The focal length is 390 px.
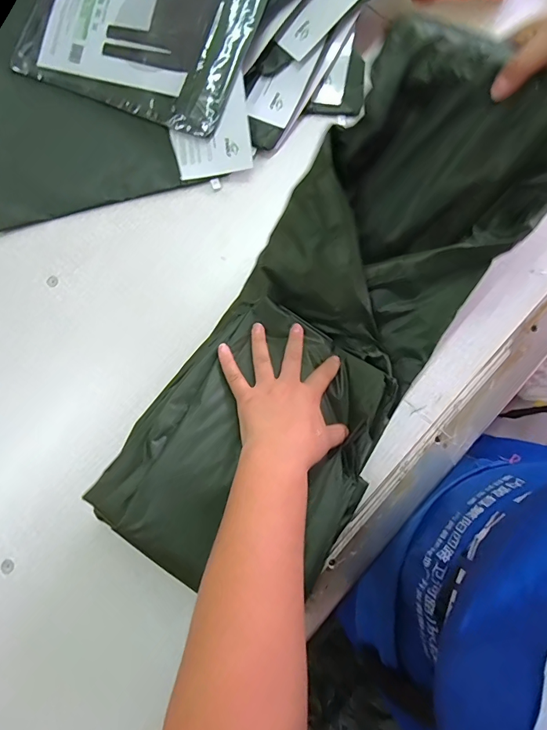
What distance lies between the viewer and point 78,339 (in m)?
0.47

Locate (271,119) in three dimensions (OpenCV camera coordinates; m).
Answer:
(-0.002, -0.328, 0.489)

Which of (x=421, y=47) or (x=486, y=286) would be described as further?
(x=486, y=286)

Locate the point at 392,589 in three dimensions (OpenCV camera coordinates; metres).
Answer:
(0.127, 0.238, 0.438)

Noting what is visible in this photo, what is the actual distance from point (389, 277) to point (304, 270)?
0.308ft

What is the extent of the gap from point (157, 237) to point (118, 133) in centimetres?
15.4

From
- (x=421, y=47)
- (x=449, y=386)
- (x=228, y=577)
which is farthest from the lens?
(x=449, y=386)

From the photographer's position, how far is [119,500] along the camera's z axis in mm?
357

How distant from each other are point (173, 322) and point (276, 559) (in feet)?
1.01

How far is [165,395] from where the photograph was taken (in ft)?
1.30

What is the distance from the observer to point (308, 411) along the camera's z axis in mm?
377

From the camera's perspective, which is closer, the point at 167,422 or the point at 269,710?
the point at 269,710

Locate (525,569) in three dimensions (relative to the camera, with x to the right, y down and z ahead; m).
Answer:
(0.123, 0.099, 0.201)

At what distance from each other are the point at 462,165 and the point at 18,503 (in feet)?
1.99

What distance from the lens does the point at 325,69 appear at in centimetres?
48.9

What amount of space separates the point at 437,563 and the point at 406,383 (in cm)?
18.0

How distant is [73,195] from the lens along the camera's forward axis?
0.48 m

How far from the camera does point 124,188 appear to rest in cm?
48.1

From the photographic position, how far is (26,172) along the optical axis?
1.584 feet

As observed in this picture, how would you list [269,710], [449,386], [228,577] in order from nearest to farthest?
[269,710] → [228,577] → [449,386]

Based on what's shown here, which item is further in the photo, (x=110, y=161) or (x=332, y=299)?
(x=110, y=161)

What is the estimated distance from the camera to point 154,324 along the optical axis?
1.574 ft

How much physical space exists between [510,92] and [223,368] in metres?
0.36
